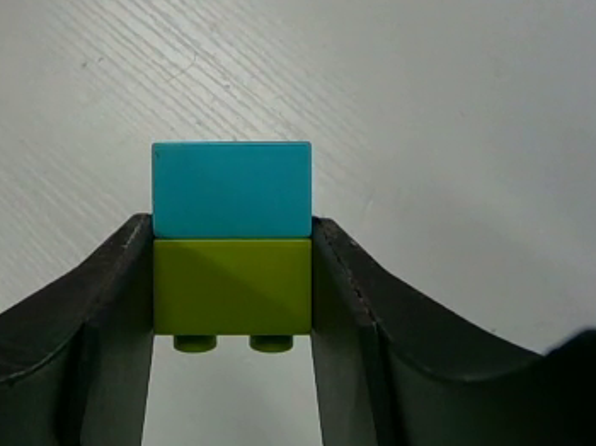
[request] To land on the teal-blue brick @ (x=215, y=189), should the lime-green brick @ (x=215, y=285) move up or down on screen?
[reply] up
[request] Is the width of the teal-blue brick @ (x=215, y=189) under 4.2 cm?
[reply] yes
